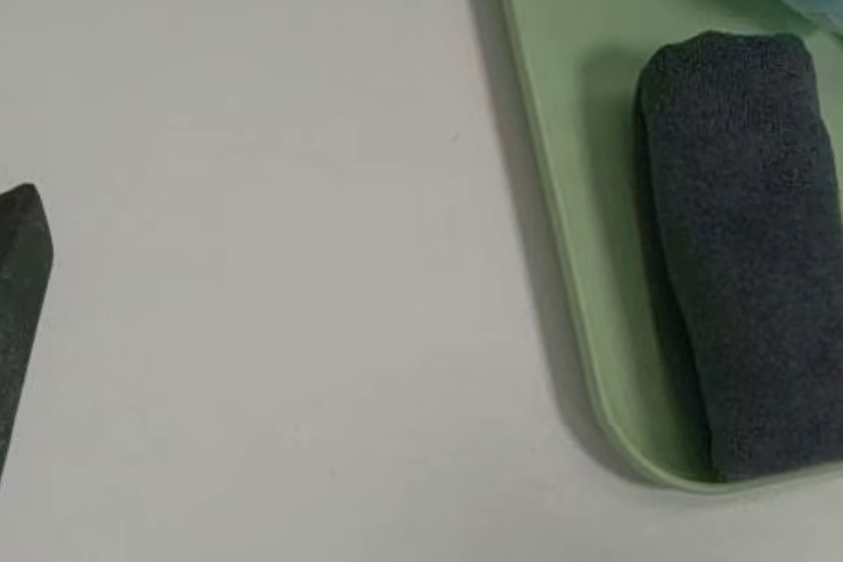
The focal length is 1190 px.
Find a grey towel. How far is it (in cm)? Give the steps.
Location: (737, 140)
Endpoints: (706, 33), (810, 465)
Apparent size = √((810 − 706)² + (465 − 33)²) = 444 px
Real size ≈ 12.6 cm
Distance from the camera = focal length × real size ÷ apparent size = 1190 × 12.6 ÷ 444 = 33.8 cm
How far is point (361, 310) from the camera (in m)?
0.343
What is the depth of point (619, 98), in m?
0.377
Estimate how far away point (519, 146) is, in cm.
36.8
